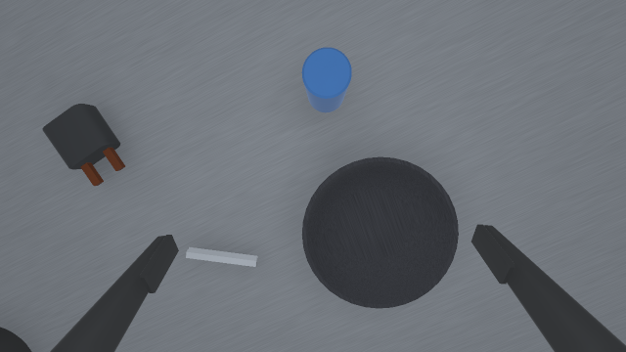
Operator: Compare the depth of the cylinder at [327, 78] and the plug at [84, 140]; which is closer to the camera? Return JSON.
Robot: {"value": "cylinder"}
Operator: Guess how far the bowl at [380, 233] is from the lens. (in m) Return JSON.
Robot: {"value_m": 0.213}
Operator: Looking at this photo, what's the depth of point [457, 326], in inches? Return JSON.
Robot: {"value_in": 8.7}
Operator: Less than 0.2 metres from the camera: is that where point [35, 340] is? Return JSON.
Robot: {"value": false}
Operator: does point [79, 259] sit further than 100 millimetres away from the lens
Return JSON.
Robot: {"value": true}
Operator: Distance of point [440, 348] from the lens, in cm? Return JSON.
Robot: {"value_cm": 22.3}
